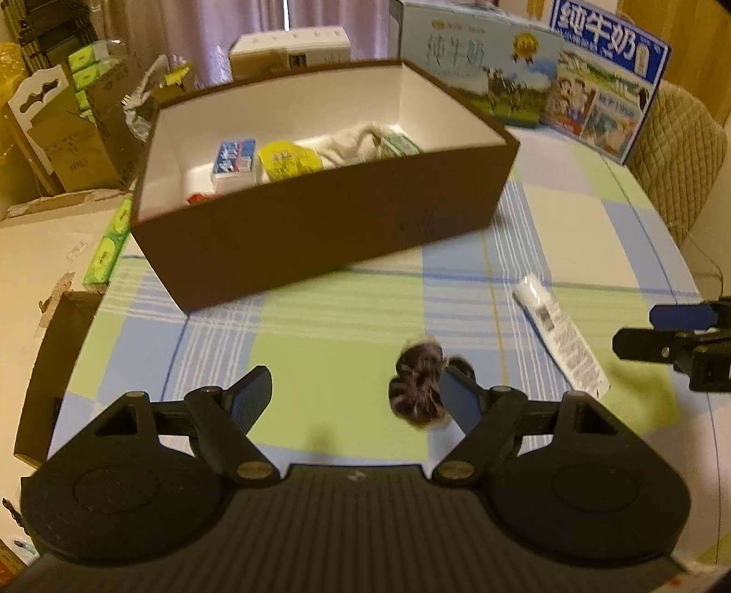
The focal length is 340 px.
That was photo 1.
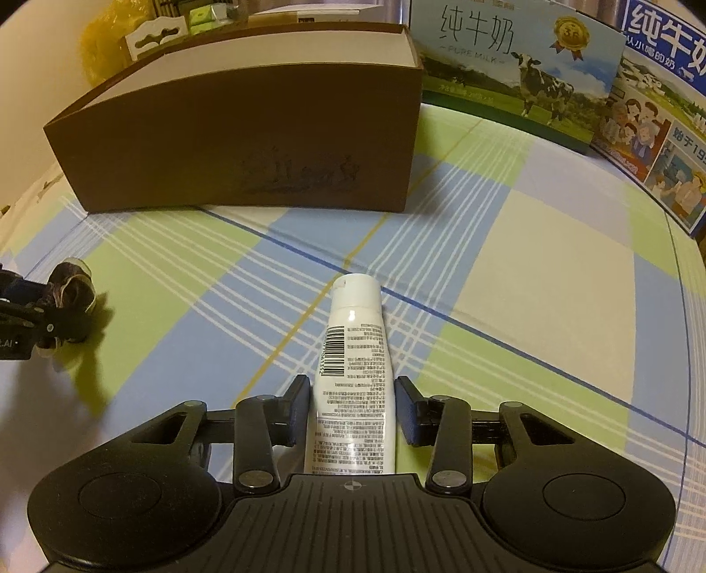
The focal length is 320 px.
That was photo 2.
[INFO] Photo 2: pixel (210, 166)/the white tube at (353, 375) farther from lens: pixel (210, 166)
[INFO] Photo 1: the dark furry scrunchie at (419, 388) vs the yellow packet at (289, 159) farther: the yellow packet
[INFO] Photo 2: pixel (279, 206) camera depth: 10.1 inches
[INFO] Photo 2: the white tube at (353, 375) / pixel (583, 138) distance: 17.6 inches
